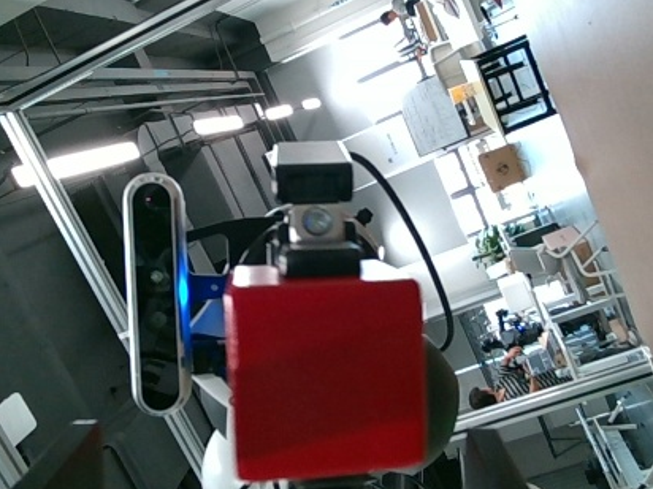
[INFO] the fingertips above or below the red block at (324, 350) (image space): below
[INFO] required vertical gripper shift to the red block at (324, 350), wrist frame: 0.022 m up
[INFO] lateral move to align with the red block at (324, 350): 0.009 m right
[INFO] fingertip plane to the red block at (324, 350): 0.008 m
